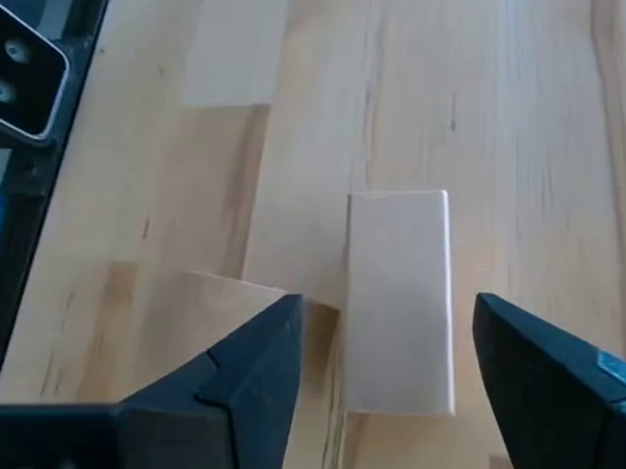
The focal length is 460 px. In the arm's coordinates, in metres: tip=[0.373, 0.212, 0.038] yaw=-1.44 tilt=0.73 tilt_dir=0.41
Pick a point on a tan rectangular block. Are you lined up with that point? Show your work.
Tan rectangular block: pixel (397, 296)
Going straight down, the gripper lands at: (401, 320)
Gap right in the picture ~ 0.000 m
Gap up in the picture ~ 0.006 m
Picture right, in the arm's axes = (cos(yaw), sin(yaw)) = (cos(-1.44), sin(-1.44)) = (0.130, -0.991)
Picture up, in the arm's axes = (-sin(yaw), cos(yaw)) = (0.991, 0.130)
Move = gap right * picture right + gap up * picture up = 0.000 * (0.130, -0.991) + 0.006 * (0.991, 0.130) = (0.006, 0.001) m
Target = tip + move = (0.373, 0.212) + (0.006, 0.001) = (0.379, 0.213) m
Length of the move = sqrt(0.006**2 + 0.001**2) = 0.006 m
Lined up (within 0.02 m)? 0.006 < 0.02, so yes
